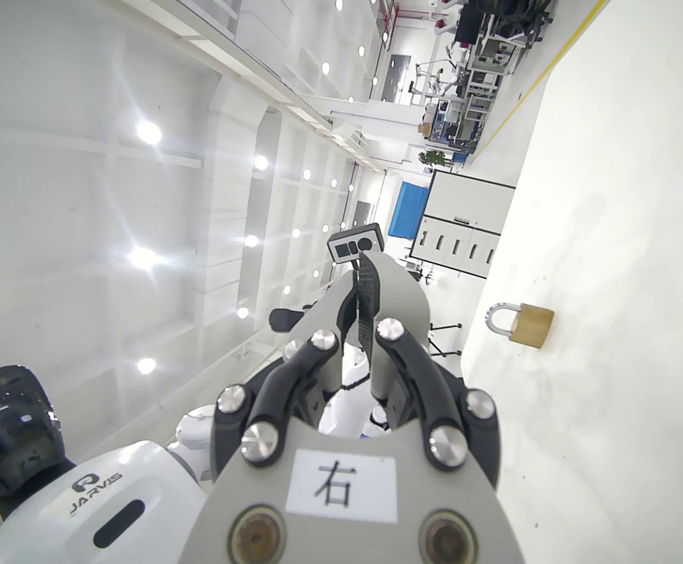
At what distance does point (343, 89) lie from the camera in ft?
20.923

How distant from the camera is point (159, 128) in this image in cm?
305.6

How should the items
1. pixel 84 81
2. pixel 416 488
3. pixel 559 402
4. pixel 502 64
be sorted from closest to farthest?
pixel 416 488 < pixel 559 402 < pixel 84 81 < pixel 502 64

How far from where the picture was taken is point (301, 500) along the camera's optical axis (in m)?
0.057

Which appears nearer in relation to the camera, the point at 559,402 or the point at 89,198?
the point at 559,402

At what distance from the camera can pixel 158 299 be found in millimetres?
3925

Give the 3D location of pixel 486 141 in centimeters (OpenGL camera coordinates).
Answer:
(285.3, 255.0, -500.6)

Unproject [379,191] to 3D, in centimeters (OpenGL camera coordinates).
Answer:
(107.7, 236.4, -773.8)

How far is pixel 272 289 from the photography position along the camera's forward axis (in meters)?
6.384

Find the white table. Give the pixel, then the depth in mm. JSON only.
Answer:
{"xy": [597, 224], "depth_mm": 246}

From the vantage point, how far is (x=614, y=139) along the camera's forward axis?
24.0 centimetres

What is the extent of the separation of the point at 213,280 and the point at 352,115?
432.6 cm

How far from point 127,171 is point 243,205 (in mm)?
1989

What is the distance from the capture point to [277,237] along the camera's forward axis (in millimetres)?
5923

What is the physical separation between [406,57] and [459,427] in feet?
29.087

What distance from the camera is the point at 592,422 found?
18.6 centimetres

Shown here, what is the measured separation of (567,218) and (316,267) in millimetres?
8147

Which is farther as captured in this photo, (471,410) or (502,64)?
(502,64)

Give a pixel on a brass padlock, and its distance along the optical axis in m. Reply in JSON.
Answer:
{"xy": [527, 325], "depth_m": 0.296}
